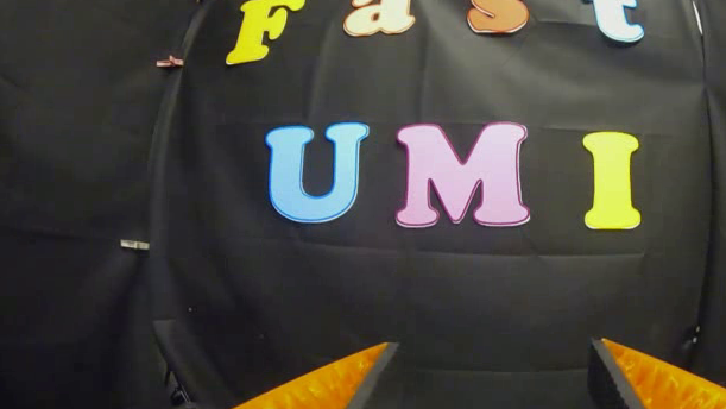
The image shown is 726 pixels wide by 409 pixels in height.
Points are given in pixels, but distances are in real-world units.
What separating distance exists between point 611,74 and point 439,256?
2.633ft

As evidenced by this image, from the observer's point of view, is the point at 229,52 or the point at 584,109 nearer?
the point at 584,109

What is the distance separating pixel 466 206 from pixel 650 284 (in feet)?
1.94

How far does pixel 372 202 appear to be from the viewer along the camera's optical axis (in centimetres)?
110.1

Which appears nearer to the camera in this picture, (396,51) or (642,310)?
(642,310)

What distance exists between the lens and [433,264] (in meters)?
1.04

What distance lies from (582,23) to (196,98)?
140.9 cm

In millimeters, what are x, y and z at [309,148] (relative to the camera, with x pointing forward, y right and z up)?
(1174, -173, 193)

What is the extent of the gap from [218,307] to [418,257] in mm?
764

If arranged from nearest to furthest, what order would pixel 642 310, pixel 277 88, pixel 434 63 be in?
pixel 642 310 → pixel 434 63 → pixel 277 88

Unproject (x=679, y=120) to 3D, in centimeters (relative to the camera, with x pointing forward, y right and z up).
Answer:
(78.8, 87.9, 27.5)

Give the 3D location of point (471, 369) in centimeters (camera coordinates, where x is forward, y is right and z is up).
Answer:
(99.3, 27.2, -55.7)

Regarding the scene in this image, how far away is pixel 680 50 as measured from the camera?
0.77m

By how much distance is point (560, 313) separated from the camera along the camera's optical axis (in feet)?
2.99

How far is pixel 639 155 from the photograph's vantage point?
2.764ft

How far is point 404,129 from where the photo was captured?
3.573 feet

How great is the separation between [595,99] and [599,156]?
20.1cm

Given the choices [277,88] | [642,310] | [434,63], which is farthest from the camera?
[277,88]

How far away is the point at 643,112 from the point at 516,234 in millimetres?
562

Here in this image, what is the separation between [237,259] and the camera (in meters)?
1.23

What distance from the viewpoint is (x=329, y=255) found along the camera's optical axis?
113.2 centimetres

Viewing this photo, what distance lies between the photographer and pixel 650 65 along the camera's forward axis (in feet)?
2.73

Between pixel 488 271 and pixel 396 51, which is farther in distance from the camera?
pixel 396 51
